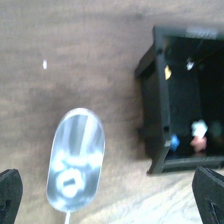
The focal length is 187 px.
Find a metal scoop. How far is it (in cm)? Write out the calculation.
Pixel: (76, 160)
Endpoints: (49, 161), (101, 170)
Size in the image = sqrt((101 - 49)**2 + (170 - 161)**2) = 53 px
True size ~ 5.8 cm
Distance = focal length * true size / size in the image = 187 * 5.8 / 53 = 20.5 cm
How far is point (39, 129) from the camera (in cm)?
25.0
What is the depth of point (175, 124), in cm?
28.8
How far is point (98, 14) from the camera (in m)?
0.299
